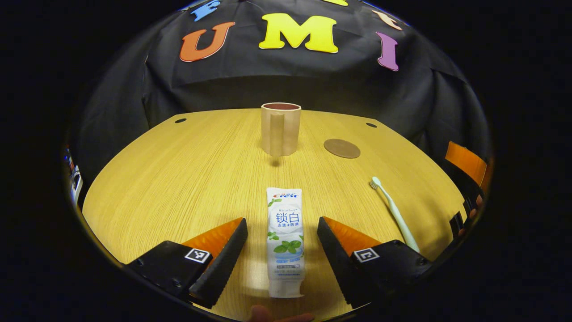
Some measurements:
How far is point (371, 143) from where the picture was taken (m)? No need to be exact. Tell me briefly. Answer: Around 0.34 m.
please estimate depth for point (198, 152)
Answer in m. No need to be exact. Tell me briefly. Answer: 0.25 m from the camera.
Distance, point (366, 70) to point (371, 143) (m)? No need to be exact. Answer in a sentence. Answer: The distance is about 0.44 m.
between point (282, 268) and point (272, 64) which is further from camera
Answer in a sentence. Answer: Point (272, 64) is further away.
